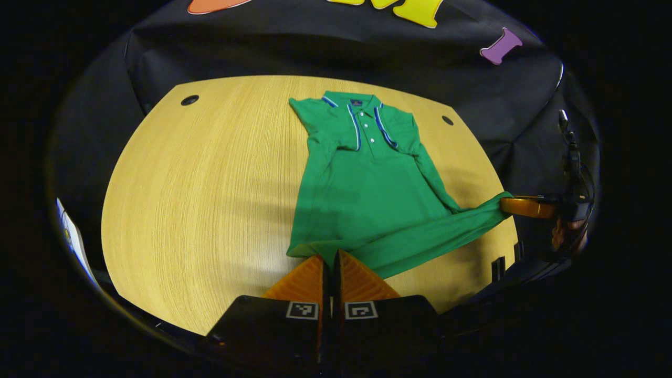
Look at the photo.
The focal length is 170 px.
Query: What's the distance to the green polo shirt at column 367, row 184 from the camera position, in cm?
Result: Its depth is about 22.8 centimetres.
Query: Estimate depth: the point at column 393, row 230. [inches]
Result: Depth: 8.0 inches.
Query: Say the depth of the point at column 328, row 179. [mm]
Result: I'd say 220 millimetres.
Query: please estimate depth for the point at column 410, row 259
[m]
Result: The camera is 0.177 metres from the point at column 410, row 259.
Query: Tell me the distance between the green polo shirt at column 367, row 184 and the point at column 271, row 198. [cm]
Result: Around 13.6 centimetres.
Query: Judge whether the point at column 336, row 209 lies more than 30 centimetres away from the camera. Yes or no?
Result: no
